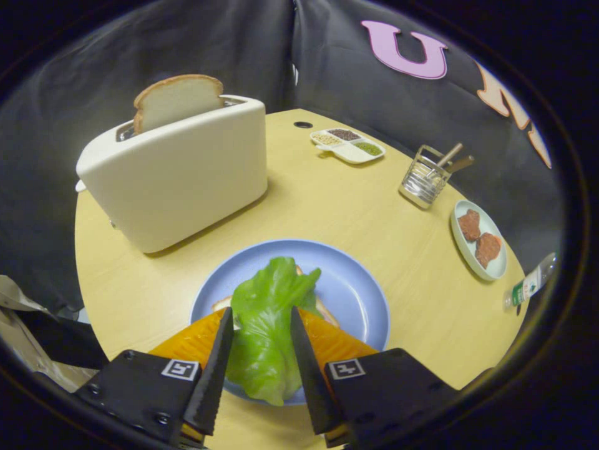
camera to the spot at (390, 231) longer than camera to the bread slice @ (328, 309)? Yes.
